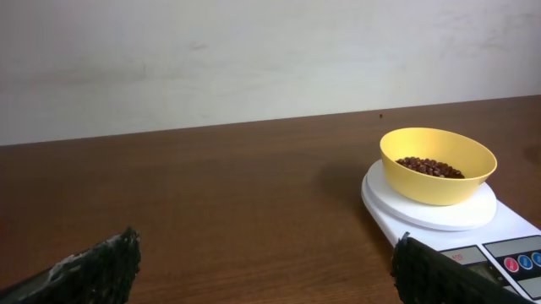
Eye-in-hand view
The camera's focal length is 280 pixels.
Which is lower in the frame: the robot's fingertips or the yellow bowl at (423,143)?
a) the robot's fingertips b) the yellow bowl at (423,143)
a
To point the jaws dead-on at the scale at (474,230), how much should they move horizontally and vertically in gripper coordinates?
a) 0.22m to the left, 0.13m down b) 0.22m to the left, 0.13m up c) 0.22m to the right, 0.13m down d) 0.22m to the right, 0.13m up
c
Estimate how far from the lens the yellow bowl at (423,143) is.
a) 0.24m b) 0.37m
b
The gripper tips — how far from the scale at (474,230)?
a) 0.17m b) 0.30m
b
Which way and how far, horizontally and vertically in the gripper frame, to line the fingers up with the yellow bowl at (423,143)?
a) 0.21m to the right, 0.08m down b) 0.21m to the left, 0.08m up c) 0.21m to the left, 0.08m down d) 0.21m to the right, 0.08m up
a
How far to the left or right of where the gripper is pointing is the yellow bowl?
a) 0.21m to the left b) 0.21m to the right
b
